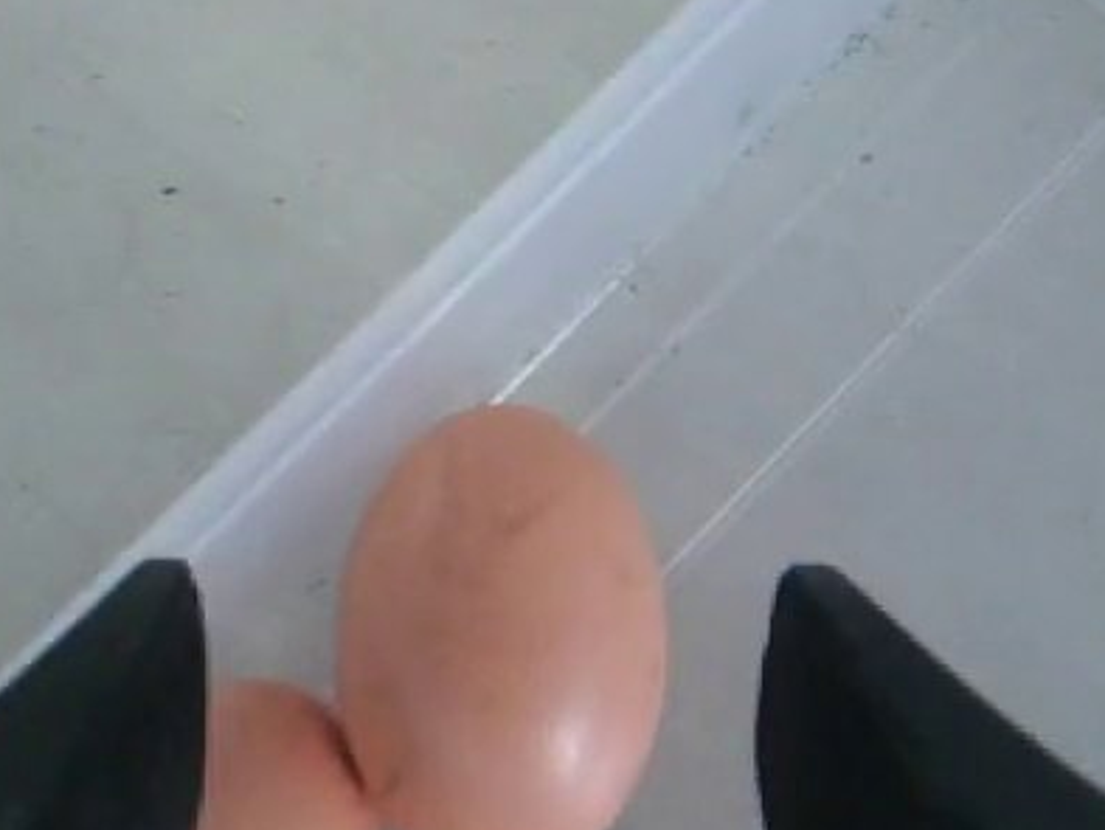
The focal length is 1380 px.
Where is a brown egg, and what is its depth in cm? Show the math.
Location: (499, 595)
Edges: (343, 641), (666, 652)
Apparent span = √((666 − 343)² + (652 − 641)²) = 323 px
Actual span ≈ 3.9 cm
Distance from the camera = focal length × actual span ÷ apparent span = 1380 × 3.9 ÷ 323 = 16.7 cm
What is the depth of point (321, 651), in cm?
20.6
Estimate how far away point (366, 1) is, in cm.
24.0
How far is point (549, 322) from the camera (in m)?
0.216
